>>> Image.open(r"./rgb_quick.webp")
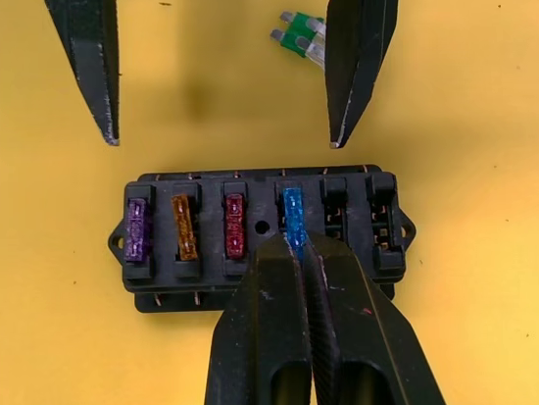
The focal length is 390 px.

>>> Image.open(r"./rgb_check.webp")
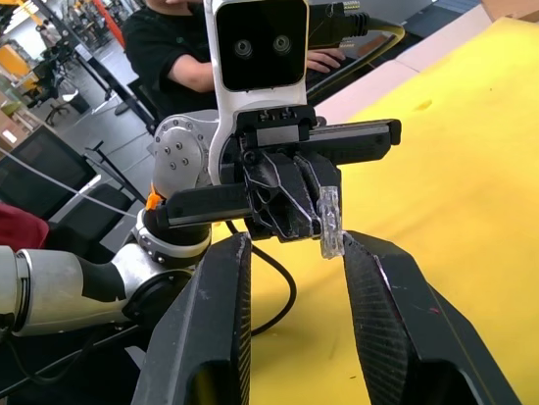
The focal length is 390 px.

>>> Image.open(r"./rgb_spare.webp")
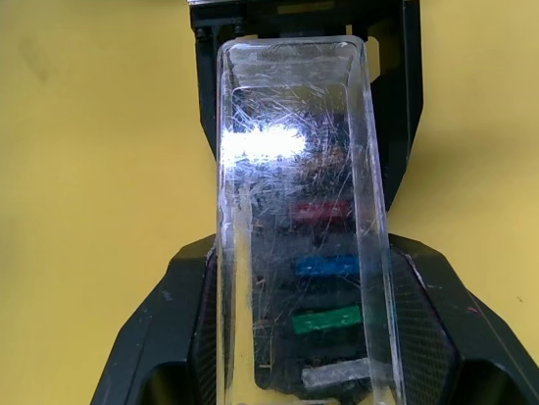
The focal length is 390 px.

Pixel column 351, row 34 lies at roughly 14.6 cm from the camera.
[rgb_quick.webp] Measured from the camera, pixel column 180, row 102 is 15.5 cm away.
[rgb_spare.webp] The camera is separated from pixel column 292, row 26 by 13.7 cm.
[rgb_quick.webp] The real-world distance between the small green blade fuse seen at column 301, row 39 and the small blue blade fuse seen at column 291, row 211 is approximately 8.7 cm.
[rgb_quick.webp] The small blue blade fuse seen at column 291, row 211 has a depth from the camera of 10.9 cm.
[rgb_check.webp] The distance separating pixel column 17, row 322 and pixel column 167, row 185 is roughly 14.8 cm.
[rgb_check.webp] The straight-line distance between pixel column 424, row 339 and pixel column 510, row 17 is 65.3 cm.
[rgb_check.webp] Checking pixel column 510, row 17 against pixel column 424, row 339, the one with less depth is pixel column 424, row 339.
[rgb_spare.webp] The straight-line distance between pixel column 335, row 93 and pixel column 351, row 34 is 5.6 cm.
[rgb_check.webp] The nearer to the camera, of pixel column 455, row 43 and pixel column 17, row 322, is pixel column 17, row 322.
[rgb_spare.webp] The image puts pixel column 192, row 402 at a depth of 6.3 cm.
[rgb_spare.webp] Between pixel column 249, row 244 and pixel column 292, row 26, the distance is 8.7 cm.
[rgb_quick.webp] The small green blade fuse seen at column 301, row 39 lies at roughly 16.0 cm from the camera.
